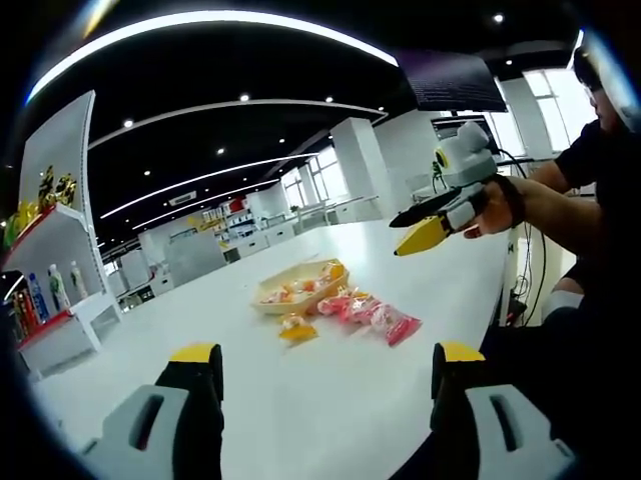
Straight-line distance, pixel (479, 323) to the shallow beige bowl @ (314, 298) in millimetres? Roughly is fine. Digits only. 245
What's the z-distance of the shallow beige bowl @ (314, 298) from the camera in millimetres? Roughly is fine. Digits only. 334
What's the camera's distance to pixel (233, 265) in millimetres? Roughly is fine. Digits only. 1047
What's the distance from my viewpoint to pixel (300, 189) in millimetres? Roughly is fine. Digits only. 5549
